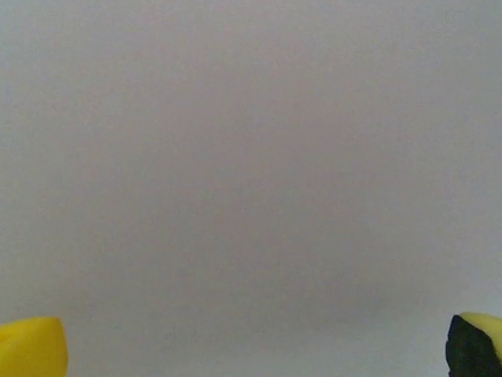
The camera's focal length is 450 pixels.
To get the tool pointing straight at the paper at (x=255, y=170), which way do I go and by how much? Answer in cm.
right 0.1 centimeters, up 2.1 centimeters
If the hand keeps moving straight where it points, how far until the fingertips are level with the paper at (x=255, y=170)? Answer in cm.
approx. 3.6 centimeters
